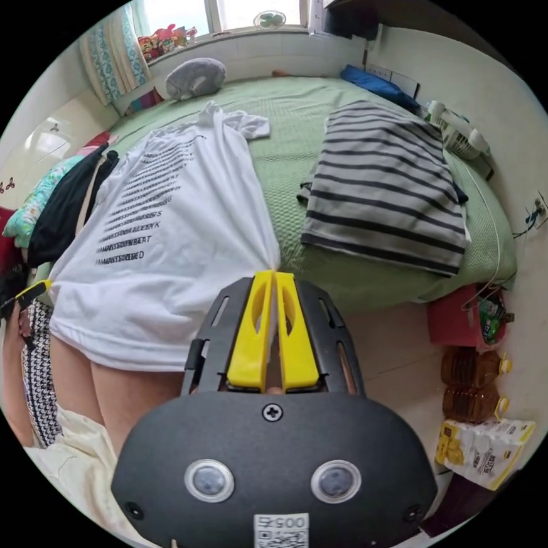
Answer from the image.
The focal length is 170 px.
**Question:** Estimate the distance that separates the point at (419, 322) and the striped folded garment @ (384, 181).
**Answer:** 0.70 metres

